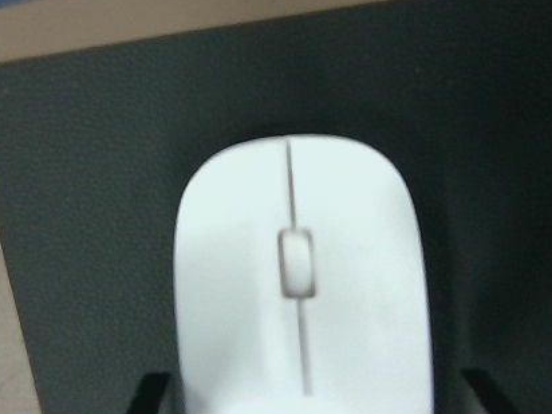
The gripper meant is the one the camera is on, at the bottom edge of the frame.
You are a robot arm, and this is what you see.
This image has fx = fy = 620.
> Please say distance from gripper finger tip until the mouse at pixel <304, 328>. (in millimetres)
27 millimetres
